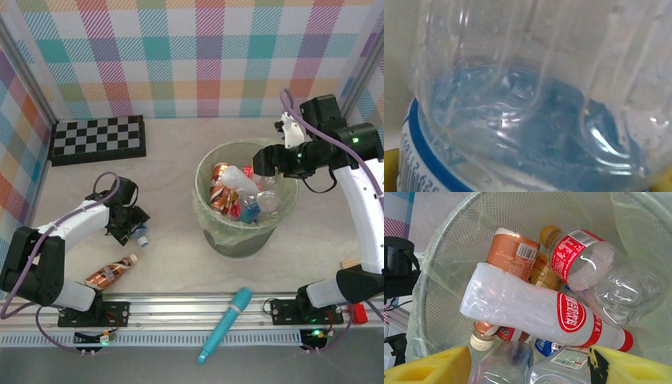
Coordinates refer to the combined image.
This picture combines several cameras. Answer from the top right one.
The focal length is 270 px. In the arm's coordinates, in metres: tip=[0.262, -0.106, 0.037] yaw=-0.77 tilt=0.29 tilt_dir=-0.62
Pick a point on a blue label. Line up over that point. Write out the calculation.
Blue label: at (525, 101)
Spot straight below the gripper: (494, 126)
Gap right in the image ≈ 0.007 m
Gap up in the image ≈ 0.022 m
Image right, in the arm's axes = (cos(yaw), sin(yaw)) = (cos(-0.77), sin(-0.77)) = (0.718, -0.696)
Image up, in the arm's axes = (-sin(yaw), cos(yaw)) = (0.696, 0.718)
Move = gap right × image right + gap up × image up = 0.007 × (0.718, -0.696) + 0.022 × (0.696, 0.718) = (0.020, 0.011) m
Target = tip + move = (0.262, -0.106) + (0.020, 0.011) = (0.282, -0.095) m
Length of the move = √(0.020² + 0.011²) = 0.023 m
Lined up before moving (within 0.02 m)? 0.023 ≥ 0.02, so no
